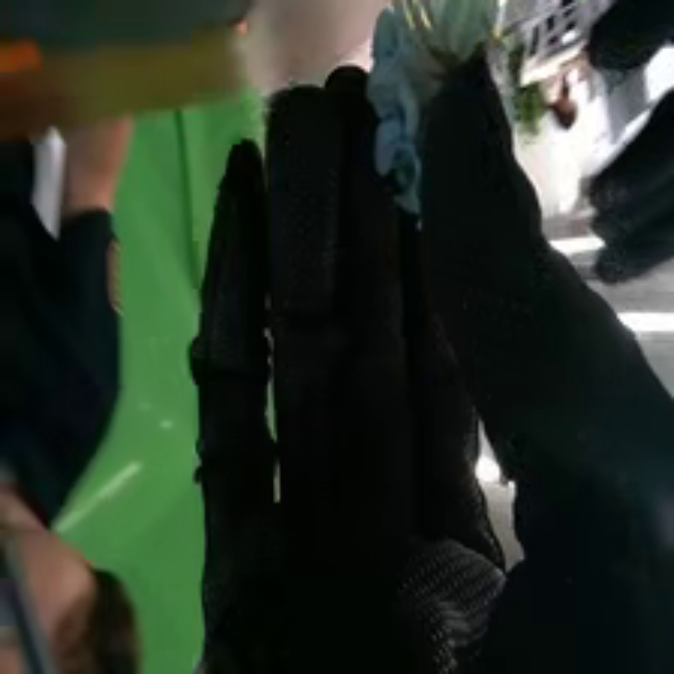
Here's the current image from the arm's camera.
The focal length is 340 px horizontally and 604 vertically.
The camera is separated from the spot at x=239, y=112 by 51.3 in.
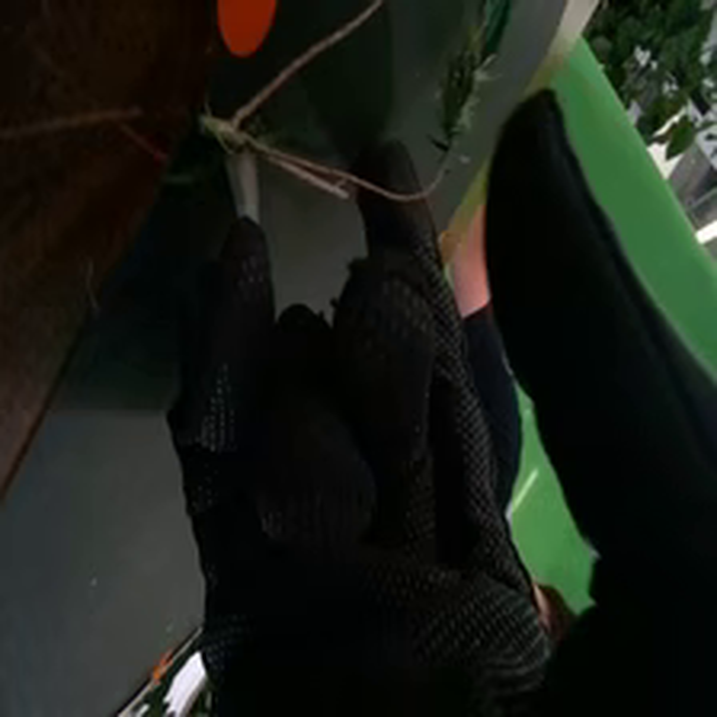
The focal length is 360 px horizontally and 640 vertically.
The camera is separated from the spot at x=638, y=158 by 48.2 in.
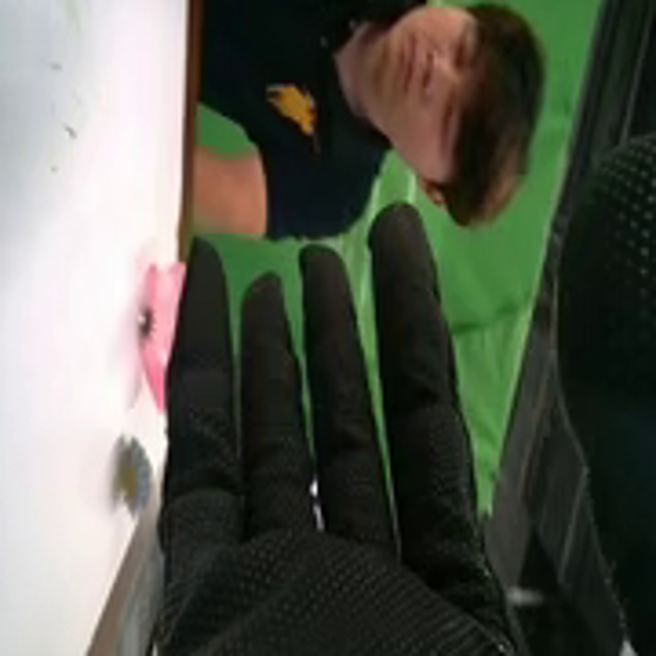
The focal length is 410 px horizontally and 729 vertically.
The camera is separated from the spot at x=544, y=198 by 57.8 in.
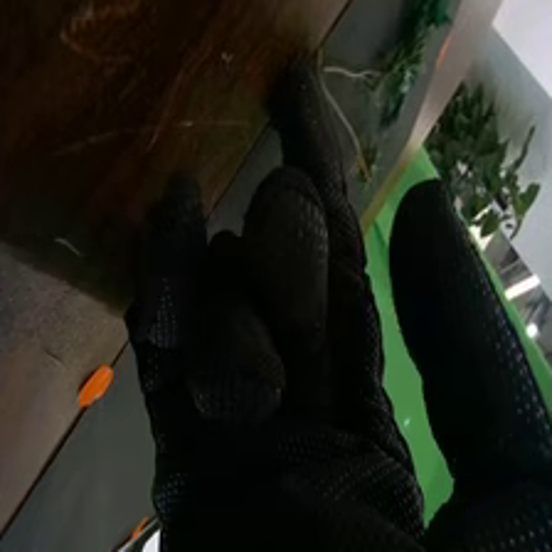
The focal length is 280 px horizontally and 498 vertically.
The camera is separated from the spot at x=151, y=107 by 2.9 in.
